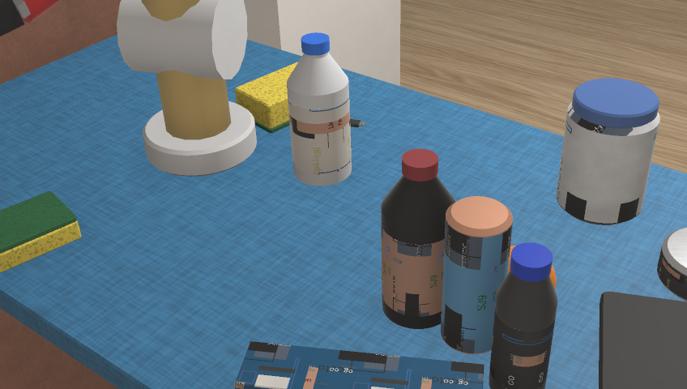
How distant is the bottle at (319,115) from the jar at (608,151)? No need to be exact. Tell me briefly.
Somewhere around 30 centimeters.
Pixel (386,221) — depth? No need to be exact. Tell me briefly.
Maybe 70 centimeters.
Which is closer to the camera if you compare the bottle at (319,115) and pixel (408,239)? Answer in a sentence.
It's pixel (408,239).
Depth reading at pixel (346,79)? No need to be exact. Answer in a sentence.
That's 90 centimeters.
